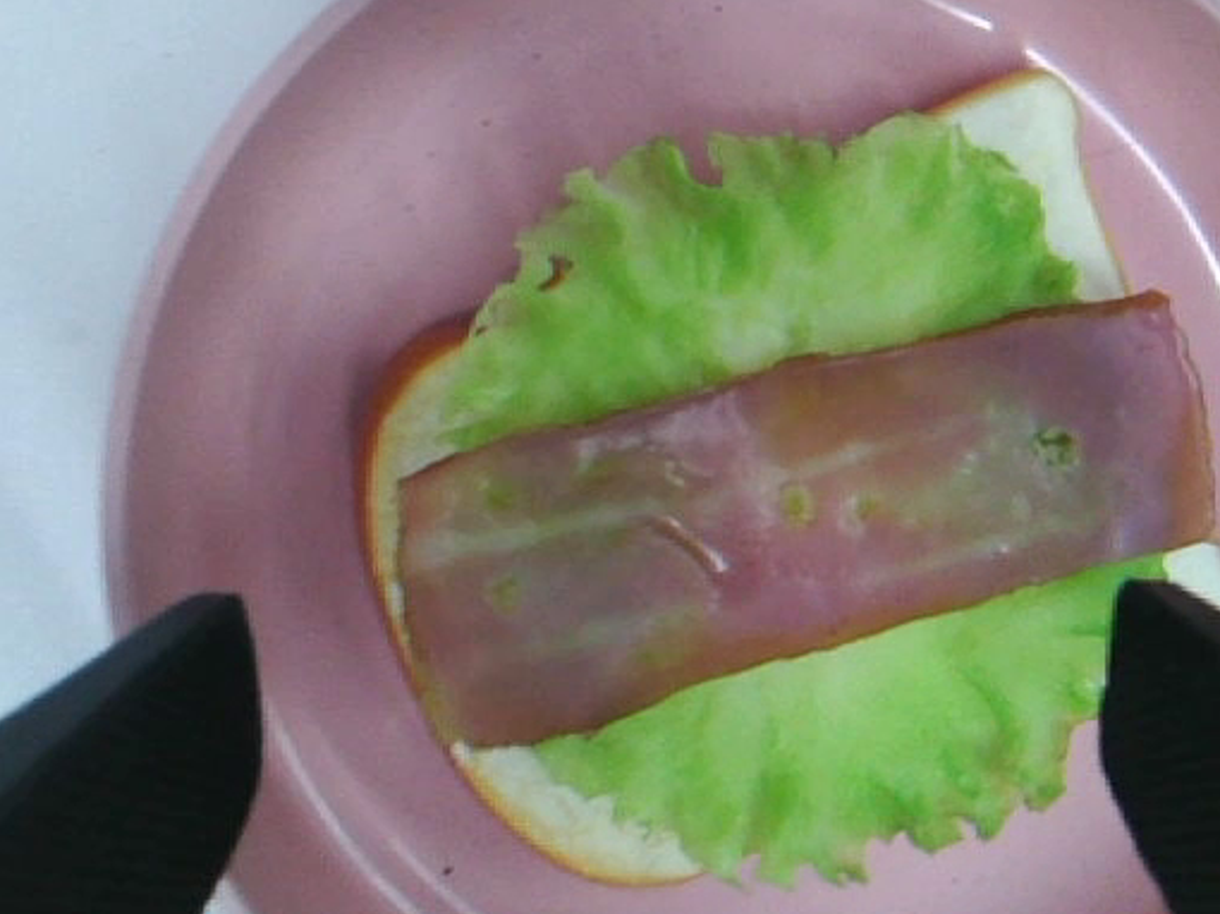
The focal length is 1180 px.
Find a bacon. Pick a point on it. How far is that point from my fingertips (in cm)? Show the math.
Where the fingertips would meet: pixel (678, 671), depth ≈ 12.1 cm
Bacon: pixel (804, 508), depth ≈ 16.7 cm
Forward = object depth - fingertip depth = 16.7 - 12.1 = 4.6 cm
Right of the fingertips ≈ 1.8 cm
Down from the fingertips ≈ -1.1 cm
Straight-line distance = sqrt(forward^2 + right^2 + down^2) = sqrt(4.6^2 + 1.8^2 + (-1.1)^2) = 5.1 cm
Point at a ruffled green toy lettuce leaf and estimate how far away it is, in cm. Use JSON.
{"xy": [666, 283], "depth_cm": 17.7}
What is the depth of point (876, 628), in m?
0.171
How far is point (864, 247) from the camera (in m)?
0.182
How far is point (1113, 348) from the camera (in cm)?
17.1
